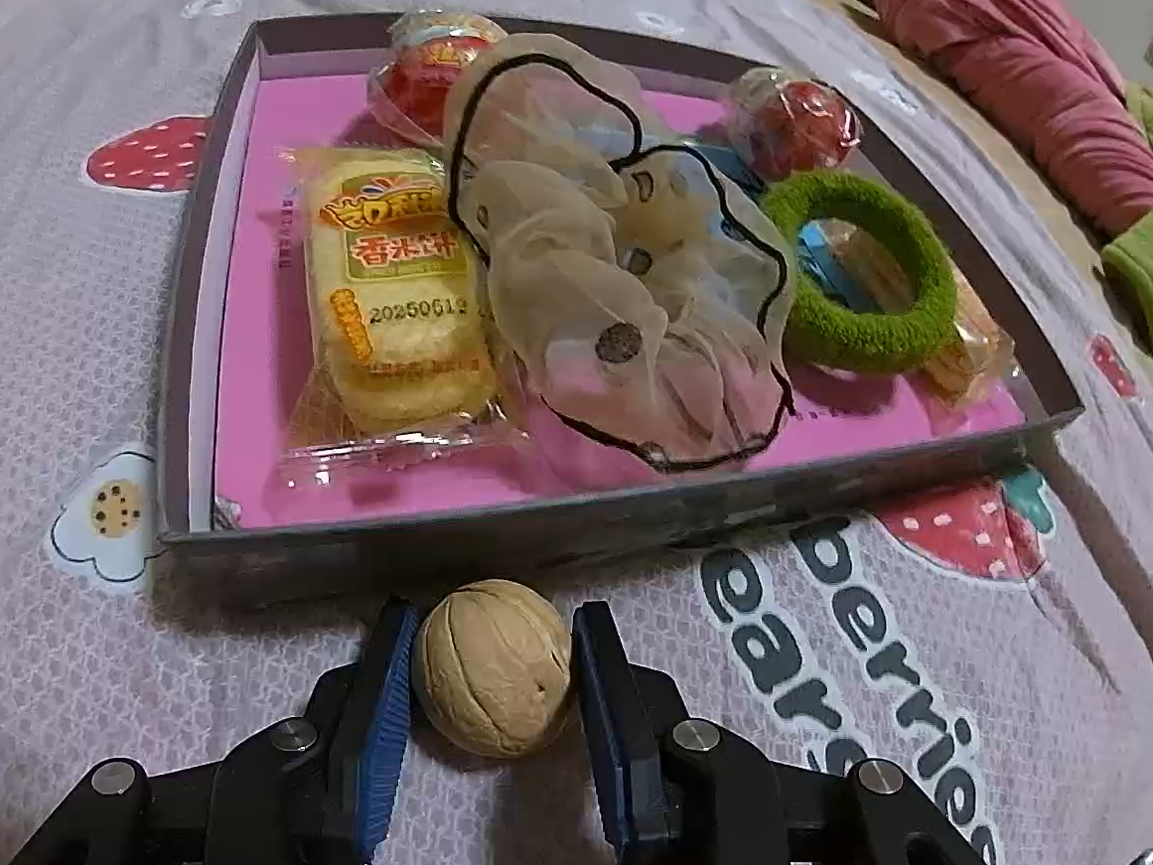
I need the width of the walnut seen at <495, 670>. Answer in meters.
roughly 0.028 m

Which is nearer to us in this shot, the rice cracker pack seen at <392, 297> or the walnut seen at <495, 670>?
The walnut is in front.

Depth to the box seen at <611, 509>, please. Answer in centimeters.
I'd say 11.4 cm.

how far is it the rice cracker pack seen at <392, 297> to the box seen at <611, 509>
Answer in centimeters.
I get 6.2 cm.

